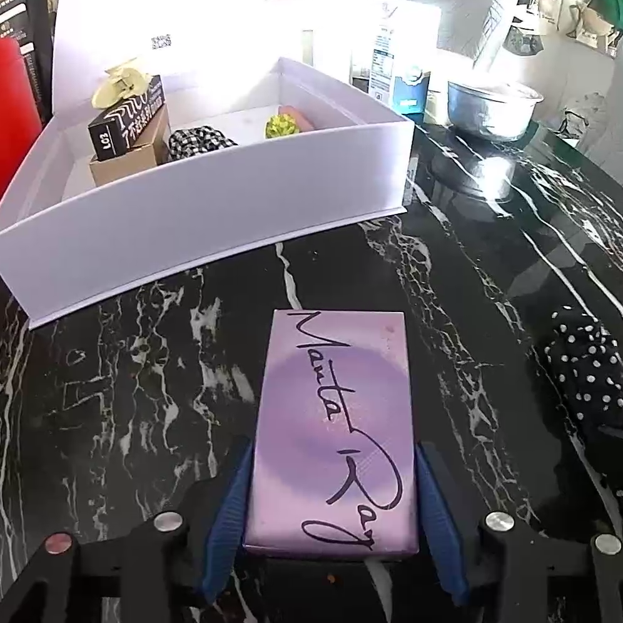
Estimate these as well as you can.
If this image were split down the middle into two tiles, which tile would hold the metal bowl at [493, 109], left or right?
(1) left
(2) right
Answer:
2
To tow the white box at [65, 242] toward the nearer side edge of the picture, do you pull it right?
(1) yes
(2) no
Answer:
2
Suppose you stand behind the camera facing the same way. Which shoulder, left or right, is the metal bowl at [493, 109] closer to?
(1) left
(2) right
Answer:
2
